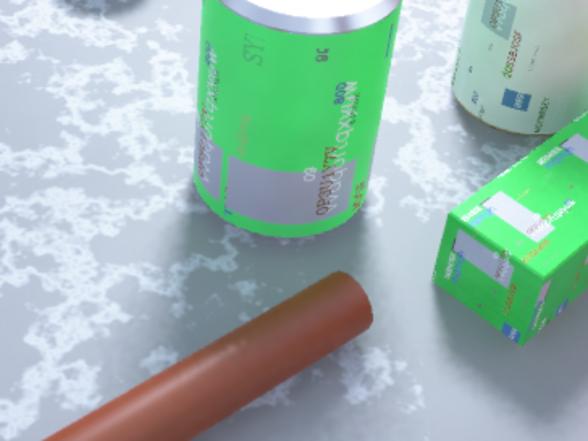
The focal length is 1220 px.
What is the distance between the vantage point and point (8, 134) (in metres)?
0.526

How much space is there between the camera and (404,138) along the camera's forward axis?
549mm

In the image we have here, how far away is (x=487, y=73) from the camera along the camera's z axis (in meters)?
0.540

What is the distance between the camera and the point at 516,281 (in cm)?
45.2
